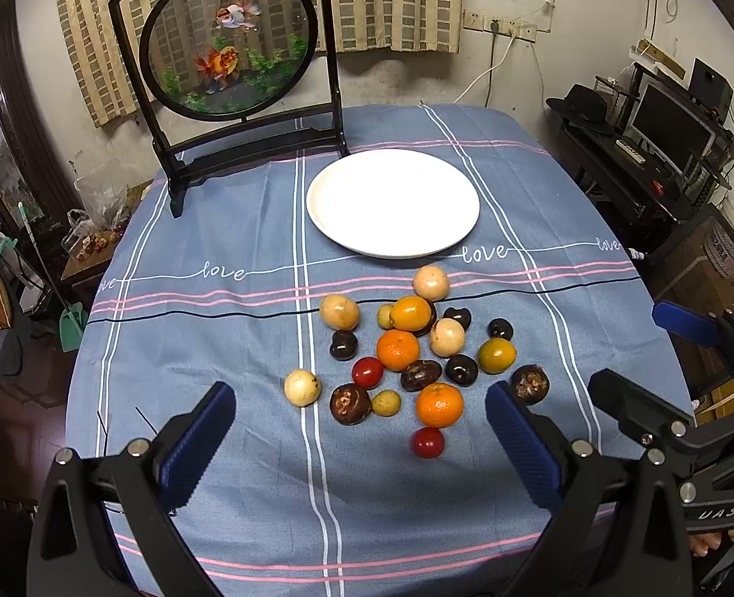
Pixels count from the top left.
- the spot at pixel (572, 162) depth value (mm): 1237
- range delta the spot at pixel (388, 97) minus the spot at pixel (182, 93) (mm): 672
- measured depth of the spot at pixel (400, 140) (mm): 555
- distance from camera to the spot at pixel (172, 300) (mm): 369
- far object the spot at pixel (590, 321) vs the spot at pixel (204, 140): spot at pixel (204, 140)
